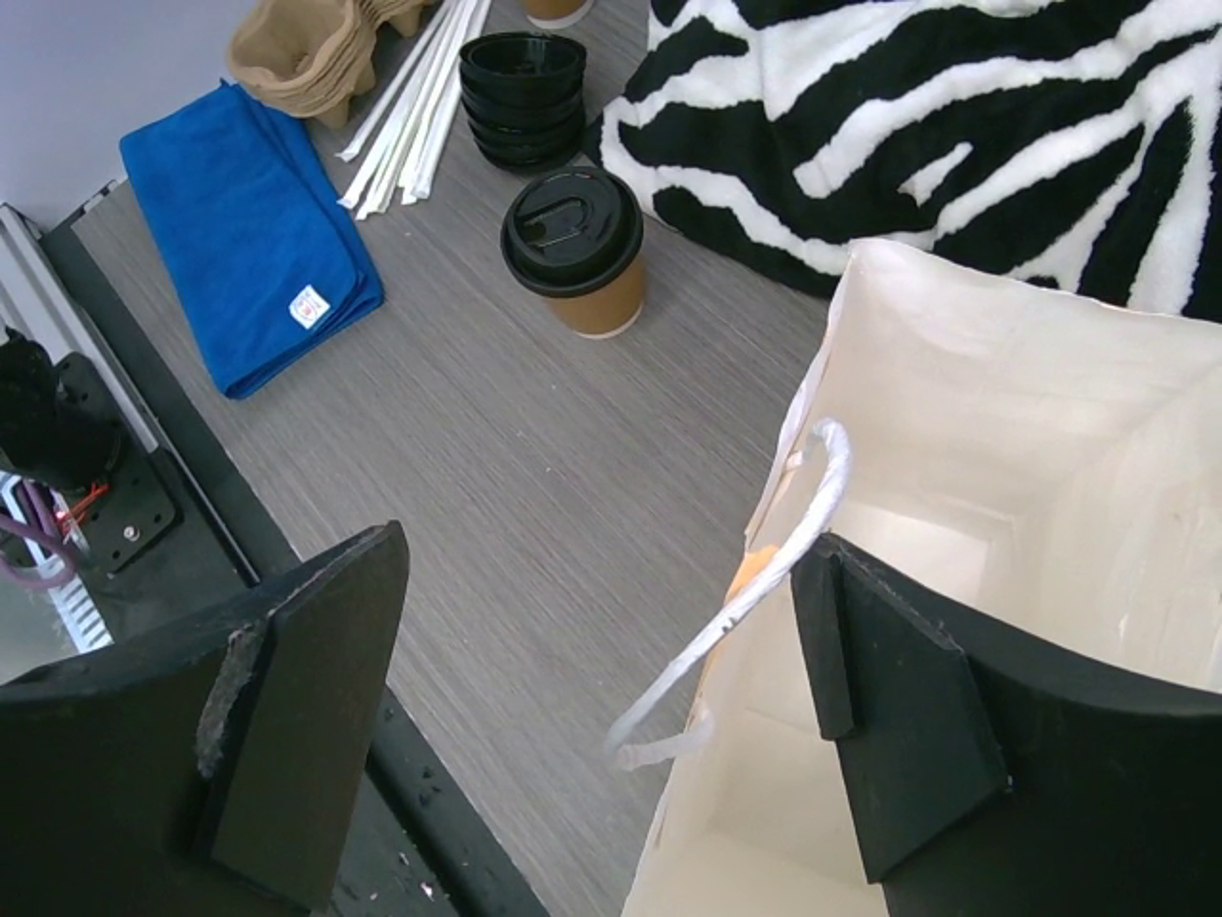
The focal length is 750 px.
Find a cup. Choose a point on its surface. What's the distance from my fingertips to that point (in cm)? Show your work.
Where the fingertips would meet: at (599, 548), depth ~ 14.9 cm
Cup: at (575, 224), depth ~ 44.3 cm
Ahead = object depth - fingertip depth = 44.3 - 14.9 = 29.4 cm
Right of the fingertips ~ -2.0 cm
Down from the fingertips ~ -15.6 cm
Distance = sqrt(ahead**2 + right**2 + down**2) = sqrt(29.4**2 + (-2.0)**2 + (-15.6)**2) = 33.3 cm
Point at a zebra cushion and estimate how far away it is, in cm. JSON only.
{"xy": [1033, 142], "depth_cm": 34.3}
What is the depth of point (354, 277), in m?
0.57
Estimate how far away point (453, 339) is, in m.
0.56
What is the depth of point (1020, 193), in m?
0.35
